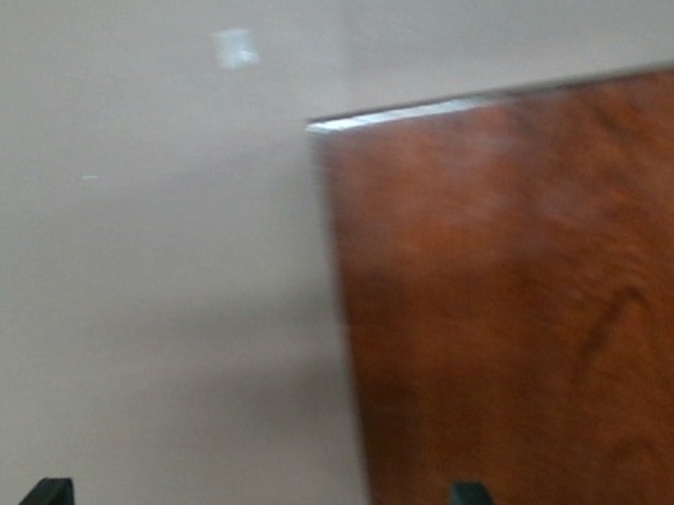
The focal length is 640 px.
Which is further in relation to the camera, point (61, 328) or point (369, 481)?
point (61, 328)

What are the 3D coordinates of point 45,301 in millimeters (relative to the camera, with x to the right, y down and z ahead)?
(-262, 44, 553)

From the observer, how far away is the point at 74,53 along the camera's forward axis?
52.2 centimetres

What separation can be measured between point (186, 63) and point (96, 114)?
0.291ft

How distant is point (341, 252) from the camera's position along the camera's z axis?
0.34m

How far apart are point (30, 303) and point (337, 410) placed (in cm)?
29.3

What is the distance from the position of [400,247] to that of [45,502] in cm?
23.7

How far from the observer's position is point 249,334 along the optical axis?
22.18 inches

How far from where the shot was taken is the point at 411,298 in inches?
13.69

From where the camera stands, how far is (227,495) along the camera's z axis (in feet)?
1.92

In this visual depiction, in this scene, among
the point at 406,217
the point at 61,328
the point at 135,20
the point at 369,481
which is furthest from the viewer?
the point at 61,328

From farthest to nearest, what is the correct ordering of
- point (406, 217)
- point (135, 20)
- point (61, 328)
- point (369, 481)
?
point (61, 328), point (135, 20), point (369, 481), point (406, 217)

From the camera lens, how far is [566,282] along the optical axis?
34.9 cm

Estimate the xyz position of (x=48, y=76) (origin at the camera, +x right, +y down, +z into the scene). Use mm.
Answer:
(-244, -149, 523)

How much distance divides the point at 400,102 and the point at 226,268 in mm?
205

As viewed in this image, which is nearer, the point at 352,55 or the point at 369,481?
the point at 369,481

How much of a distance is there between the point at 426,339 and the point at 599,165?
0.13m

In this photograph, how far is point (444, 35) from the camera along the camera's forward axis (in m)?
0.53

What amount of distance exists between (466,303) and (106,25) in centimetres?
37.9

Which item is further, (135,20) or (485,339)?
(135,20)

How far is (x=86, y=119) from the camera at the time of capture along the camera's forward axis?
1.739 ft

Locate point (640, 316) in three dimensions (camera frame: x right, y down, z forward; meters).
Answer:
(0.163, 0.035, 0.354)

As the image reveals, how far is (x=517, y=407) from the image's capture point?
1.178 ft
